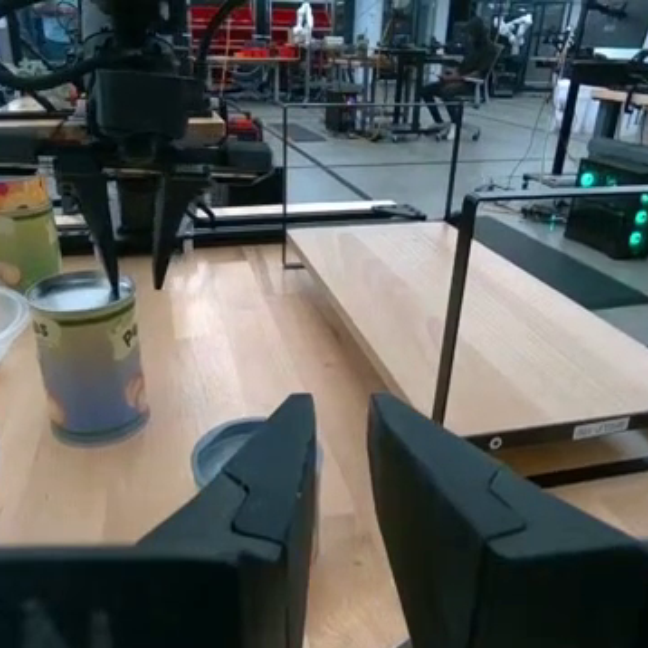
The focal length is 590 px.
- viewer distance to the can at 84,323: 36 centimetres
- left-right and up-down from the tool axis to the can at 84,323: Left 13 centimetres, down 7 centimetres
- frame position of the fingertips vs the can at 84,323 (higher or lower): Lower
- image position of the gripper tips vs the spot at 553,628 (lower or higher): Higher
